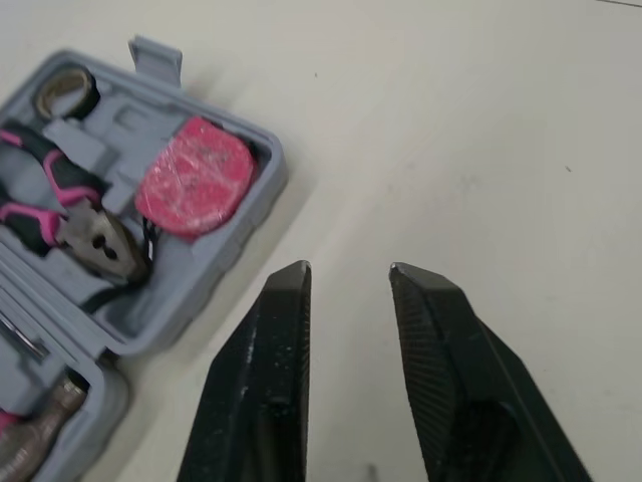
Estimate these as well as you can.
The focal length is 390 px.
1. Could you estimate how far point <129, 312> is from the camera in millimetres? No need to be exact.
About 186mm
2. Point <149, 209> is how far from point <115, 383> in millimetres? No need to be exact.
About 82mm
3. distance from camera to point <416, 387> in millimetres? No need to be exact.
About 77mm
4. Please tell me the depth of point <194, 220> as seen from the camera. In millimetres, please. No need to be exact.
About 186mm
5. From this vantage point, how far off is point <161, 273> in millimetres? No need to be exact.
About 193mm
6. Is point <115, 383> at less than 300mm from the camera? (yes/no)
Yes
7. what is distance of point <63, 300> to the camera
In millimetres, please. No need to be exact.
About 193mm
